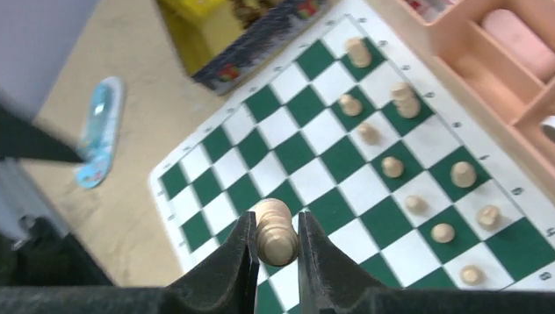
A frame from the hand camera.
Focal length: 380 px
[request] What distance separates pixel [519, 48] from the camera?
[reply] around 276 mm
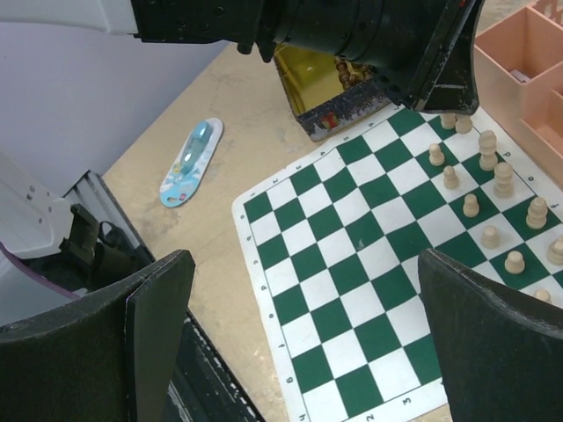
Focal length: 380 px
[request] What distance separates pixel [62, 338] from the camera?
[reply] around 73 mm
